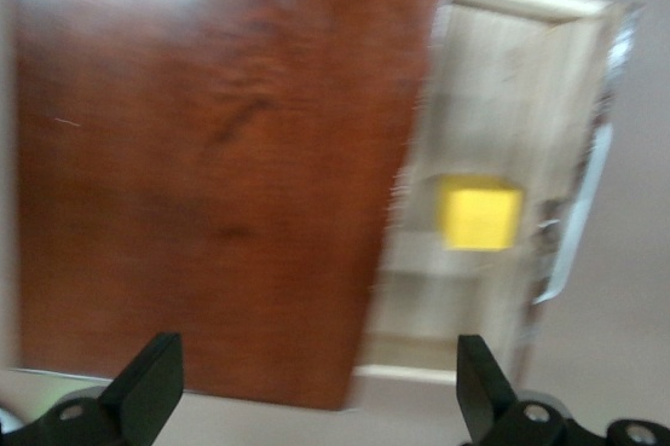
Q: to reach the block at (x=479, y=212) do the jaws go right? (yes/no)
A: yes
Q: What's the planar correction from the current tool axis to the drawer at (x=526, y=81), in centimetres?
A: right: 16.2 centimetres / up: 12.7 centimetres
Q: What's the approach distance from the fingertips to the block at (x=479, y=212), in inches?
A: ~9.3 inches
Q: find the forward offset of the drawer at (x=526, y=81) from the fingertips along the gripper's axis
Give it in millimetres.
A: ~248 millimetres
